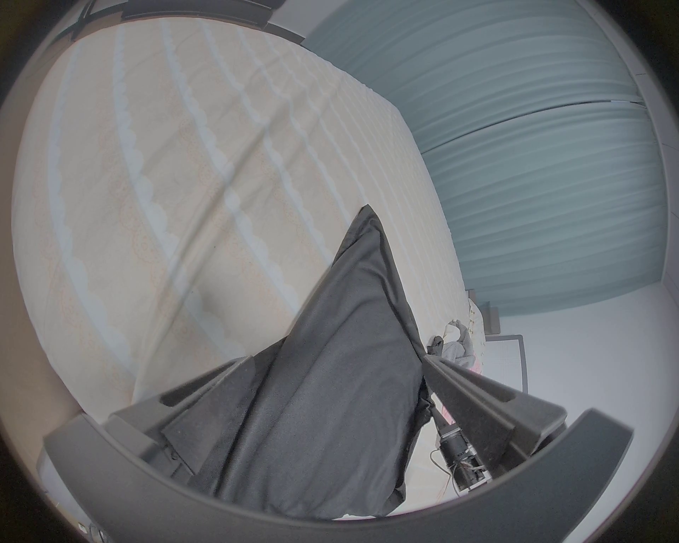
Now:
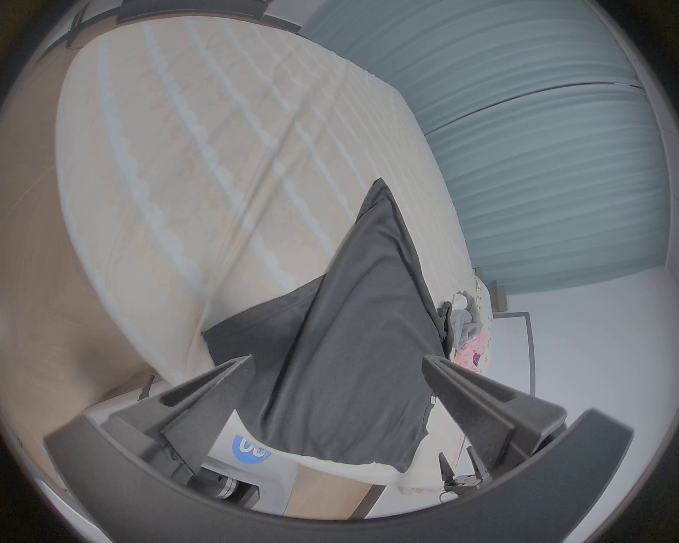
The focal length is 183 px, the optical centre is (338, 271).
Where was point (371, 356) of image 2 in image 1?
[344, 419]
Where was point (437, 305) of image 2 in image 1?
[427, 343]
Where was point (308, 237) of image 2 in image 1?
[266, 291]
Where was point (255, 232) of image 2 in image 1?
[192, 292]
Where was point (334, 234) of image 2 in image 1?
[302, 282]
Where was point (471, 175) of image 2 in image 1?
[467, 196]
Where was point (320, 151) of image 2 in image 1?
[293, 174]
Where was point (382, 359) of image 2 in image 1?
[358, 418]
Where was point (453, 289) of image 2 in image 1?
[445, 320]
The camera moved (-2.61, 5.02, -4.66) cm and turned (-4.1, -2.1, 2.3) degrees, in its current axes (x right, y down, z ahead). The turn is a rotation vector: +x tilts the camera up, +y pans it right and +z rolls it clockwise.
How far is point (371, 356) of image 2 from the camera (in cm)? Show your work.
Same point in image 1: (344, 419)
Lens distortion: too large to triangulate
Depth ≈ 26.2 cm
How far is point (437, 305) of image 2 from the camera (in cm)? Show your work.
Same point in image 1: (427, 343)
Lens distortion: too large to triangulate
Depth ≈ 49.8 cm
